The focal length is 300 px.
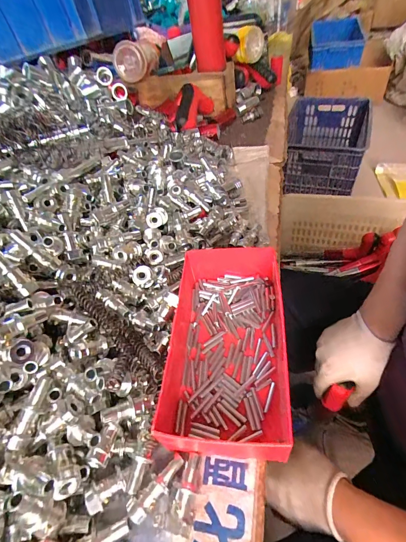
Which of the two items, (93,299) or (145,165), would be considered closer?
(93,299)

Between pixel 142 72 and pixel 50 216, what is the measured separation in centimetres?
46.9

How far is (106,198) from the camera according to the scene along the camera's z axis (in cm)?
38.0

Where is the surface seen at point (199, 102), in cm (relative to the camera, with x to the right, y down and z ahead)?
(-0.8, -35.4, 62.0)

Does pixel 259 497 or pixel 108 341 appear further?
pixel 108 341

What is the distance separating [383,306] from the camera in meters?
0.382

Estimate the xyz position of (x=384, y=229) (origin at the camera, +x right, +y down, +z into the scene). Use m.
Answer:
(0.569, -0.130, 0.923)

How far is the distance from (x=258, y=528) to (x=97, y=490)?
0.125 m

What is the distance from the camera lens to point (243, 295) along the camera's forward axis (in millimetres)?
343

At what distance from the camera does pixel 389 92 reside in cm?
187.3

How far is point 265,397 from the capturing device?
271 millimetres

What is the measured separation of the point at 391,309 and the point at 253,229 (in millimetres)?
201

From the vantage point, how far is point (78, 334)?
28.6 centimetres

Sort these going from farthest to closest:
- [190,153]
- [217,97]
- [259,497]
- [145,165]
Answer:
1. [217,97]
2. [190,153]
3. [145,165]
4. [259,497]

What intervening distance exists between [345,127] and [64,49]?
139.0 cm

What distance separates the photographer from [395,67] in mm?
1809

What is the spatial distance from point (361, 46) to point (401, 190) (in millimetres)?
1069

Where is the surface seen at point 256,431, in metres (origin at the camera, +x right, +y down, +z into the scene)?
(0.046, 0.137, 0.252)

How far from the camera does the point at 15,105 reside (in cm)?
49.5

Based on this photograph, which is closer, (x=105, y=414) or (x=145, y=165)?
(x=105, y=414)

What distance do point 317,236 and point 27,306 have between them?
95.4 cm

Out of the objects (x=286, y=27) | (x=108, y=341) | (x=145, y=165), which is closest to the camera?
(x=108, y=341)

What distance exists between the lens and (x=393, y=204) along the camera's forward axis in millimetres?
900
